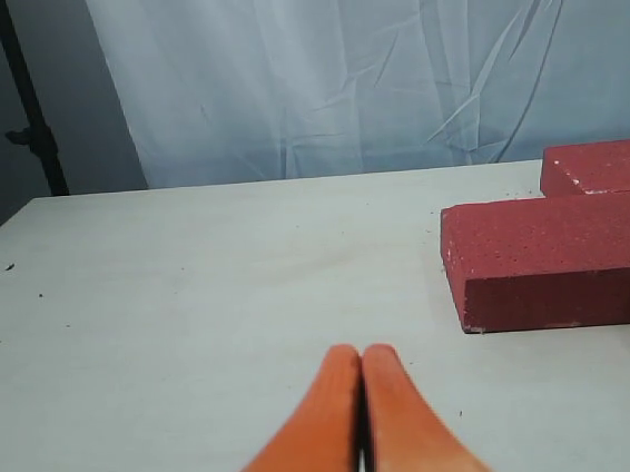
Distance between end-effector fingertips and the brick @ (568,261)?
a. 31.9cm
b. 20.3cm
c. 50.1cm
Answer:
a. 31.9cm
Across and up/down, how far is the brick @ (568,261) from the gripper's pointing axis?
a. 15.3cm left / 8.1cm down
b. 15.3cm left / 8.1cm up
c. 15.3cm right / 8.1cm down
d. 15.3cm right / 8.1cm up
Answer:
c. 15.3cm right / 8.1cm down
